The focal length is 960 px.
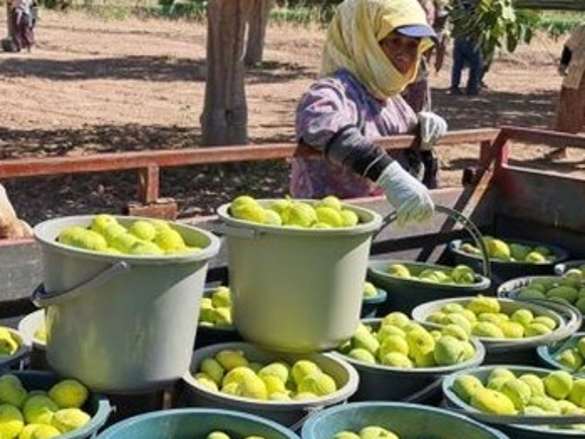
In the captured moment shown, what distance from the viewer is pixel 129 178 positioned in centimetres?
1031

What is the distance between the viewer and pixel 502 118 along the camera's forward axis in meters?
15.8

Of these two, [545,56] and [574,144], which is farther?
[545,56]

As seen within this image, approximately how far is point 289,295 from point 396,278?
113cm

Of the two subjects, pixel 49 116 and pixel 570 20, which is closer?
pixel 49 116

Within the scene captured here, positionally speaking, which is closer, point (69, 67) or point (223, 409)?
point (223, 409)

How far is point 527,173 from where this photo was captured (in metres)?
4.72

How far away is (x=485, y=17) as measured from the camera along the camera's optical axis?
5866 mm

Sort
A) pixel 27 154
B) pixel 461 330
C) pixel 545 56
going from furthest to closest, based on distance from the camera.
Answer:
pixel 545 56
pixel 27 154
pixel 461 330

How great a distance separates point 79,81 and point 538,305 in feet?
53.7

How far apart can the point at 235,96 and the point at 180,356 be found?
321 inches

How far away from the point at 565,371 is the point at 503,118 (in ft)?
43.7

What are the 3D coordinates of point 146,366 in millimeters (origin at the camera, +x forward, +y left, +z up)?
(2343, 359, -362)

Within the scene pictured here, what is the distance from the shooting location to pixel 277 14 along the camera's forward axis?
134ft

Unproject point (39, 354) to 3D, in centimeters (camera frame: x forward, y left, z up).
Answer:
(269, 72, -39)

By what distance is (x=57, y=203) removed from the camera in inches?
348

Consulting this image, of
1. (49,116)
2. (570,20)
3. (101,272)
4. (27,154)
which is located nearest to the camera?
(101,272)

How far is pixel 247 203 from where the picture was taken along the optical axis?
8.66 ft

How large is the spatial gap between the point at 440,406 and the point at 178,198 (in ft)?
22.4

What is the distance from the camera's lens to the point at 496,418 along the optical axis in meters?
2.45

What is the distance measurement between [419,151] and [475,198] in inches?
21.8

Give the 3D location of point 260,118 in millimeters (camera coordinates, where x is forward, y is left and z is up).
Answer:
(14916, 502, 1574)

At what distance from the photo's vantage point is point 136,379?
2.35 meters
